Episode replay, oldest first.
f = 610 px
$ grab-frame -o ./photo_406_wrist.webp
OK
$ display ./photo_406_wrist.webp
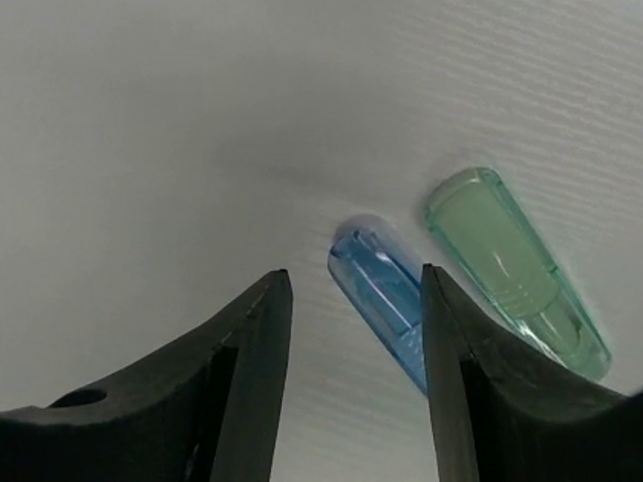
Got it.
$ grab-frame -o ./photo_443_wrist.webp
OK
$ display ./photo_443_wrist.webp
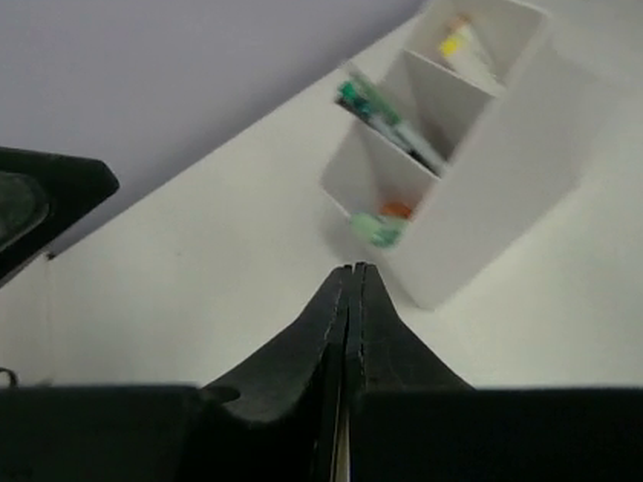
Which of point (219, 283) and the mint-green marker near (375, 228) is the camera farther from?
point (219, 283)
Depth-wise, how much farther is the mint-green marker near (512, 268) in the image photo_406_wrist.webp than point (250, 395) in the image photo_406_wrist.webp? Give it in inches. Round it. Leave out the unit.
3
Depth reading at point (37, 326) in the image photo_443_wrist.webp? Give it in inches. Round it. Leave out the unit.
22
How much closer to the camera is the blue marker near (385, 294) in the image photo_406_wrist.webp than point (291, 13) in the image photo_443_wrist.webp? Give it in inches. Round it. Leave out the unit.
15
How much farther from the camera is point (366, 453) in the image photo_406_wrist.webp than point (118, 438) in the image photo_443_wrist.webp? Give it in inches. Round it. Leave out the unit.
8
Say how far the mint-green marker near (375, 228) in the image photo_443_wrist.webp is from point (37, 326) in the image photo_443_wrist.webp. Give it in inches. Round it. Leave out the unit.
14
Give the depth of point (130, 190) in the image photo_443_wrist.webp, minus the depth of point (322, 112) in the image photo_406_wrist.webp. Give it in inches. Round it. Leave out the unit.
17
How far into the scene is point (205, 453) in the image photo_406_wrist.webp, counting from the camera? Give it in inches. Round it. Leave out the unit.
3
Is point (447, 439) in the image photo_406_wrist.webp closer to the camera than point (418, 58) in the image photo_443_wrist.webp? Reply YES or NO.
YES
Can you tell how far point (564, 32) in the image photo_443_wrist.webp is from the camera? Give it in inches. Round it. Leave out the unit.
19
